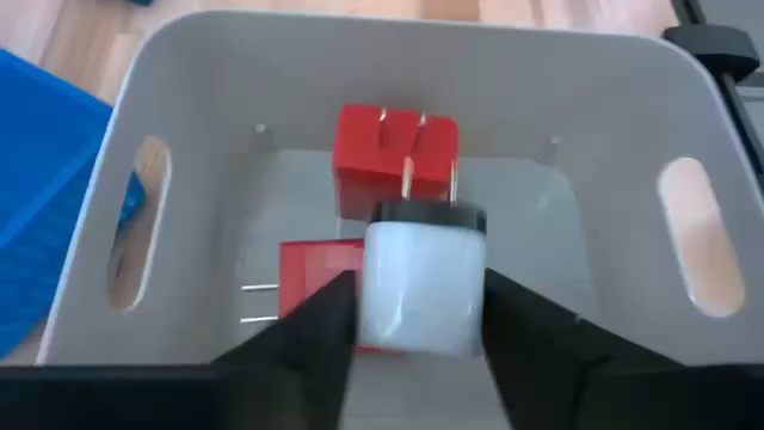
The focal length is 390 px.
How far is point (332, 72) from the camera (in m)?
0.151
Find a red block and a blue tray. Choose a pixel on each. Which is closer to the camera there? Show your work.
Red block: pixel (375, 142), depth ≈ 14.3 cm
Blue tray: pixel (54, 118), depth ≈ 16.4 cm
Compare the depths: 14.3 < 16.4
Closer to the camera: red block
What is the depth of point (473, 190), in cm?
20.1
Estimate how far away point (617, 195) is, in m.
0.178
